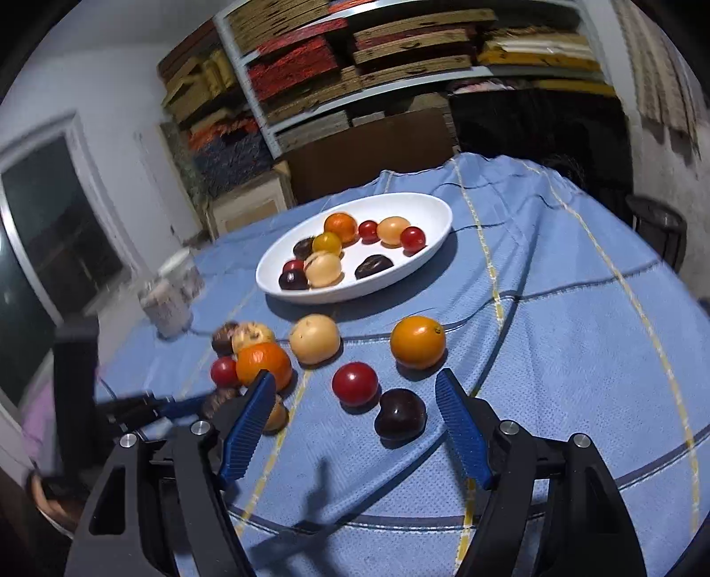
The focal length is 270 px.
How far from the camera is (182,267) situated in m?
0.397

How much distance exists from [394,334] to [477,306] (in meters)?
0.076

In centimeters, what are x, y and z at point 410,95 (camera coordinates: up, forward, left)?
(101.9, 104.4, -26.3)

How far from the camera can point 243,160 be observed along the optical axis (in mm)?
1375

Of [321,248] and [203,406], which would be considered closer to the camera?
[203,406]

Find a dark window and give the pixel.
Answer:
[49, 231]

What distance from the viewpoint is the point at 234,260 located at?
52.3cm

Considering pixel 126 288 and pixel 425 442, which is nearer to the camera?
pixel 425 442

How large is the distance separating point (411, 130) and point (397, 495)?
4.365 feet

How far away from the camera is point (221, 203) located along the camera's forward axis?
1.428 metres

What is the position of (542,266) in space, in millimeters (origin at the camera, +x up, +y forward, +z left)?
(34, 214, -176)

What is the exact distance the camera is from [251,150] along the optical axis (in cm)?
133.6

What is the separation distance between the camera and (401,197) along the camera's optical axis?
39.1 centimetres

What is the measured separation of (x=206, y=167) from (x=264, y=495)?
1874mm

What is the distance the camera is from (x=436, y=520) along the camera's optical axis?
4.08 inches

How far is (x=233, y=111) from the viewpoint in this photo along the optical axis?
1395mm

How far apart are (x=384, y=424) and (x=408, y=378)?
0.164ft

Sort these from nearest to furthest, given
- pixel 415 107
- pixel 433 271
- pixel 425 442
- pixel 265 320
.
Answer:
pixel 425 442, pixel 433 271, pixel 265 320, pixel 415 107
